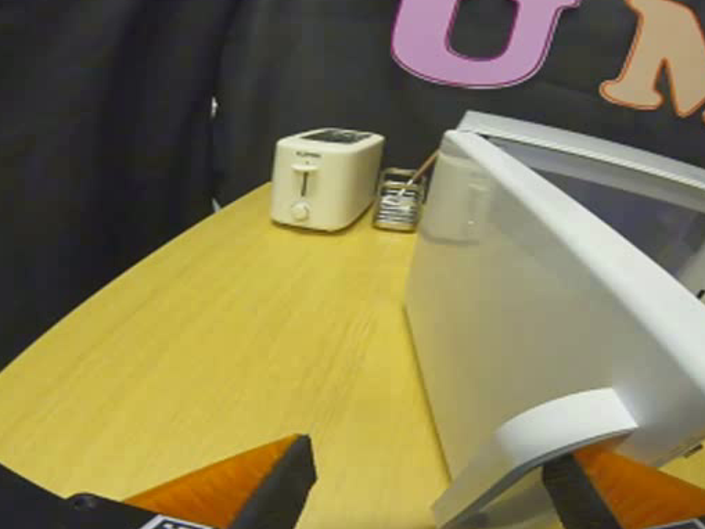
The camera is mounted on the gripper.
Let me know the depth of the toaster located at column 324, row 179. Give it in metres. 0.621
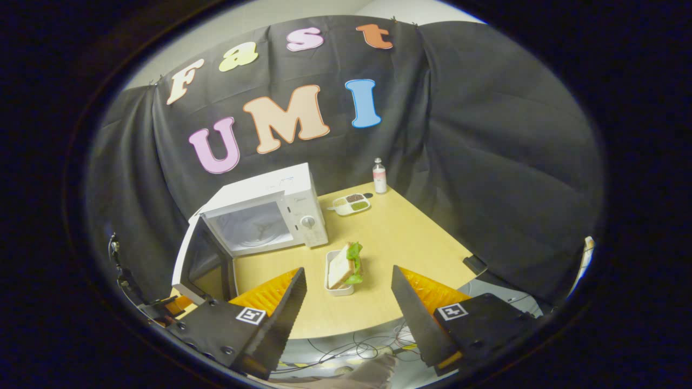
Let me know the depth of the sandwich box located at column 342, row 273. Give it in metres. 0.352
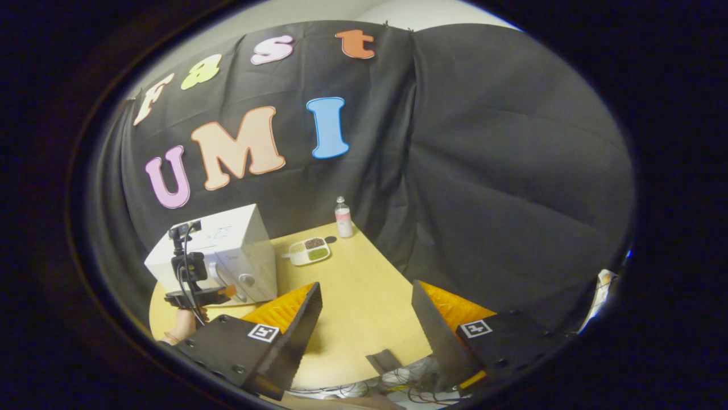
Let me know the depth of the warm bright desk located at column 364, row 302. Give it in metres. 0.436
